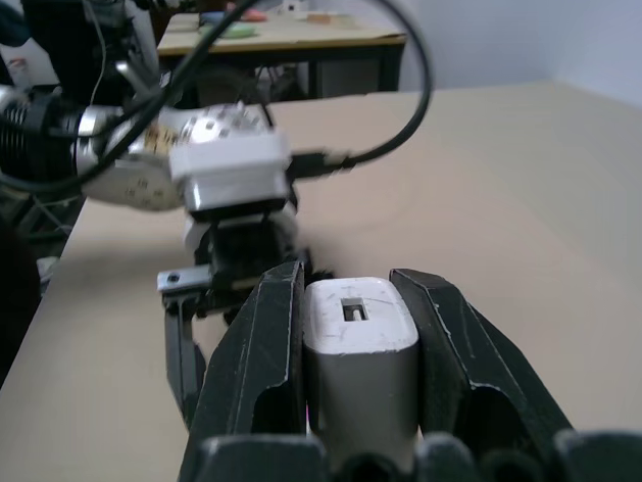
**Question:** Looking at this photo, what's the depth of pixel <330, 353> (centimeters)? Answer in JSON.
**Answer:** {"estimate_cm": 7.1}

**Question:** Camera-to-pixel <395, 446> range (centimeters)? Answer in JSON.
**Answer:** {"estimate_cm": 7.7}

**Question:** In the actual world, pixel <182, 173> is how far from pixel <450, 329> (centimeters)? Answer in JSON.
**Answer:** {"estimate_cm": 12.1}

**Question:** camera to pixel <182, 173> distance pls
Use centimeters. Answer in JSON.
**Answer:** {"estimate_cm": 15.4}

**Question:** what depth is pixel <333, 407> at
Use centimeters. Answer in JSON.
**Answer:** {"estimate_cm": 7.4}

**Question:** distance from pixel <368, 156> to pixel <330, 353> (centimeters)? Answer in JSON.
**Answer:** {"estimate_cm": 14.3}

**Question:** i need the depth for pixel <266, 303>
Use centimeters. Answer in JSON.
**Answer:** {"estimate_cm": 7.4}

